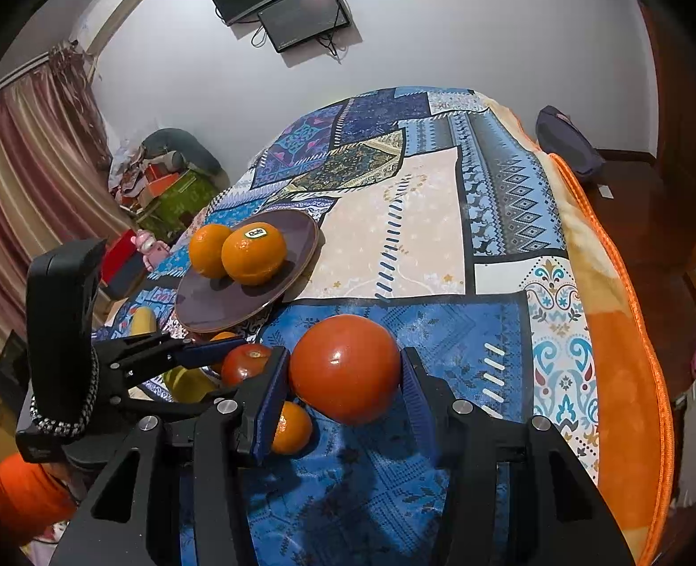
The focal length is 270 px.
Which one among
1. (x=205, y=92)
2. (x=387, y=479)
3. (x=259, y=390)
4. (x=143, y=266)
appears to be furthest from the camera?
(x=205, y=92)

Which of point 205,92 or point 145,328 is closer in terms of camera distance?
point 145,328

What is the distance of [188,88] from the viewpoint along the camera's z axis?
1157mm

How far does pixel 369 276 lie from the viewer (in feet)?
0.744

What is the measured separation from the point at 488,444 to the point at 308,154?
606 mm

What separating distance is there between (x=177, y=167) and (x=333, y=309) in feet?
5.699

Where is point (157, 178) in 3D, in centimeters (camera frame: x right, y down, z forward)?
(-114.2, -64.0, 127.4)

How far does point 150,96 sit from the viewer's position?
116.2cm

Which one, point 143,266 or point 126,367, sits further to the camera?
point 143,266

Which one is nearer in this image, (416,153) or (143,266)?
(416,153)

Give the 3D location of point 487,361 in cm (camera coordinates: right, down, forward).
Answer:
(8.5, 4.7, 14.7)

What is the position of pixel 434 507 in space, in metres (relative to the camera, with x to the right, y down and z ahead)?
(0.043, 0.109, 0.096)

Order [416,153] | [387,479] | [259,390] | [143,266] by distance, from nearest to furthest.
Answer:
[259,390]
[387,479]
[416,153]
[143,266]

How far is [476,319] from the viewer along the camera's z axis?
16.7 centimetres

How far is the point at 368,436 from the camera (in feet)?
0.474

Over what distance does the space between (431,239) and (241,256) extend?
172 millimetres

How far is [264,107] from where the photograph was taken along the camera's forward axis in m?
1.266

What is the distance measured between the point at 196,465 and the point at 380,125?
0.572 meters

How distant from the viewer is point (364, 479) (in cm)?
12.3

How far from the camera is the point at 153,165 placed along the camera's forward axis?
4.130 ft

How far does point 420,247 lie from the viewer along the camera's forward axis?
223 mm

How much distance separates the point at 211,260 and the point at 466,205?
0.264 m

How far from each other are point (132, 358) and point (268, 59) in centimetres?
155.7
